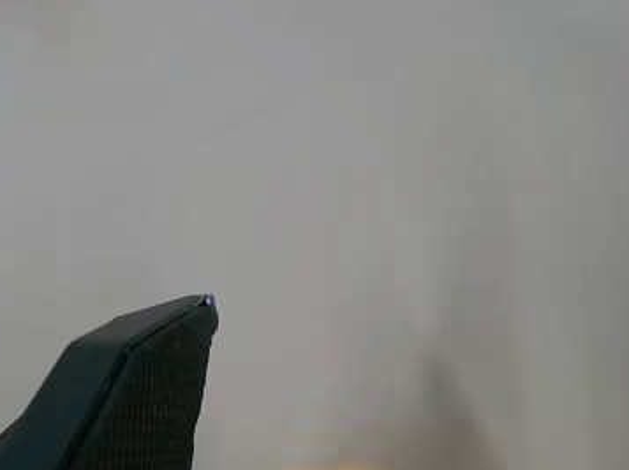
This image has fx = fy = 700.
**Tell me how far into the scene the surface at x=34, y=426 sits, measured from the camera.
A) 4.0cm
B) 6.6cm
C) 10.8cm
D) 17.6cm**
B

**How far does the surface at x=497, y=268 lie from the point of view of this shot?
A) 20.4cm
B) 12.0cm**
A

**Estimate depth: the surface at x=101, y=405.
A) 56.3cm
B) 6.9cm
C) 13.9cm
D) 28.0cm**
B

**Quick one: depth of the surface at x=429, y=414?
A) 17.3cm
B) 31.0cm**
A

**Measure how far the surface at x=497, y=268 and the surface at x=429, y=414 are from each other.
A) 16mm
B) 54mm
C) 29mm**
B

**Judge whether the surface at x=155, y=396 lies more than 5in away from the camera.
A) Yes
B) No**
B

